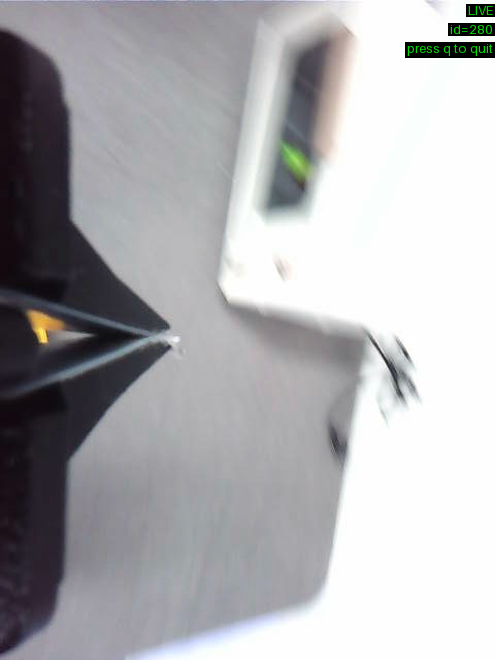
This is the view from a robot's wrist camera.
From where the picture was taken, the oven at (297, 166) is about 21.1in away.
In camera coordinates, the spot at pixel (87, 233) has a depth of 20.4in.
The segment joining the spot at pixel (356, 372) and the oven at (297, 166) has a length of 16.9in.
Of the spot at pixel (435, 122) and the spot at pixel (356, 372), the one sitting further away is the spot at pixel (356, 372).
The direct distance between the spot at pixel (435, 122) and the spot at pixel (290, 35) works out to 8.1in.
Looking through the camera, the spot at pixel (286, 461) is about 30.0in away.
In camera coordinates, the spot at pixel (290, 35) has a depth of 22.4in.
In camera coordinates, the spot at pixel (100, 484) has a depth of 22.2in.
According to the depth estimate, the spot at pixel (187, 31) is 22.2in from the camera.
